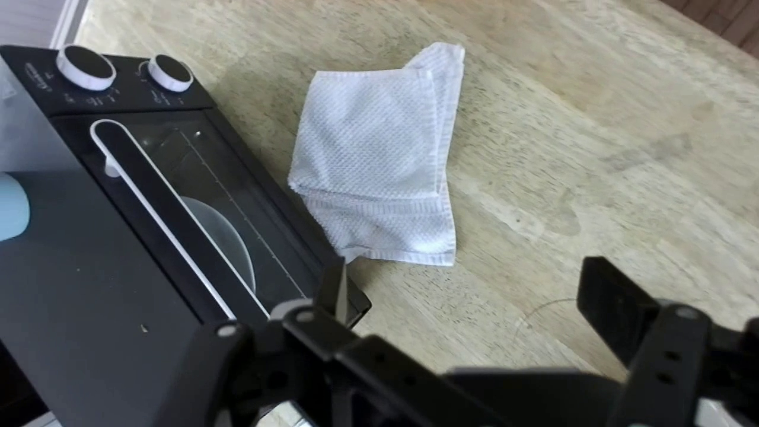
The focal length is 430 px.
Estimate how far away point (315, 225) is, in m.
0.488
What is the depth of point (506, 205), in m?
0.440
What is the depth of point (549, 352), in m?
0.452
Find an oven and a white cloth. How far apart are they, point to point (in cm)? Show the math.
Oven: at (89, 267), depth ≈ 34.2 cm
White cloth: at (373, 142), depth ≈ 45.1 cm
Gap in the image plane ≈ 25.0 cm
Depth gap = 45.1 − 34.2 = 10.9 cm
Total distance = √(gap in the image plane² + depth gap²) = √(25.0² + 10.9²) = 27.3 cm
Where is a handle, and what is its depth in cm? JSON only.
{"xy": [178, 220], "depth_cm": 31.0}
